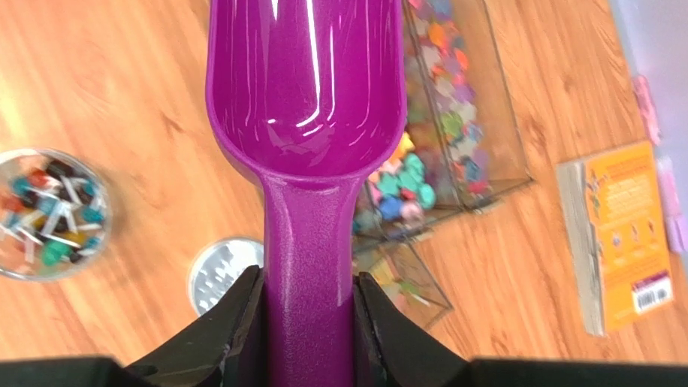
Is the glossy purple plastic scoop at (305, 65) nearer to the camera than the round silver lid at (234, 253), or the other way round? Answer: the glossy purple plastic scoop
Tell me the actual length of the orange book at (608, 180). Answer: 19.9 cm
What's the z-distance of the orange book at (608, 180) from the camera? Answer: 53.4 cm
